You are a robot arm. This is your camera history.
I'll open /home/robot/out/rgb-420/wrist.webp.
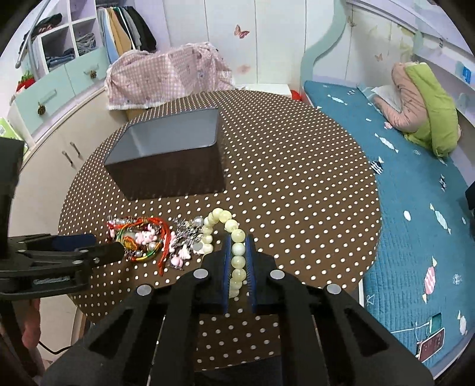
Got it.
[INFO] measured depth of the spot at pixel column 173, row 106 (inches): 16.8
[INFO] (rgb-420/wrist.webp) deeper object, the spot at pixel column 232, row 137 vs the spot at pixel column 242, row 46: spot at pixel column 242, row 46
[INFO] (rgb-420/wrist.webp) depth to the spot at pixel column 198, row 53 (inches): 36.9
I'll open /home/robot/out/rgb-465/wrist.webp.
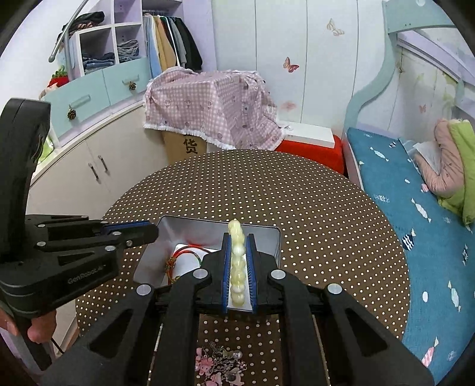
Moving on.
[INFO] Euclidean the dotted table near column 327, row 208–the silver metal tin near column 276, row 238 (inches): 5.9
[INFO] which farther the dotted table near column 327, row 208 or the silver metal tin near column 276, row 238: dotted table
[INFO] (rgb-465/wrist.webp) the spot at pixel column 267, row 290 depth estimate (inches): 2.6
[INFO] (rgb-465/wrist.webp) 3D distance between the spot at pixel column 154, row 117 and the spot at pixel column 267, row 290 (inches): 44.4
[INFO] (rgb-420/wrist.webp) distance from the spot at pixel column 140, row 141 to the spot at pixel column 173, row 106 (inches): 11.5
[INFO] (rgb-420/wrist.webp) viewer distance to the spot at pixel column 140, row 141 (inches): 7.6
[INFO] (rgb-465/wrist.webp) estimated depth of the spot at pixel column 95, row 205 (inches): 29.3
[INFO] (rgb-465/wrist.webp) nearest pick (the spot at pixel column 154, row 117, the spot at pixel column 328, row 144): spot at pixel column 154, row 117
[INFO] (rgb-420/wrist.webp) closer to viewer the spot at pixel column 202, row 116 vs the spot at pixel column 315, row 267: spot at pixel column 315, row 267
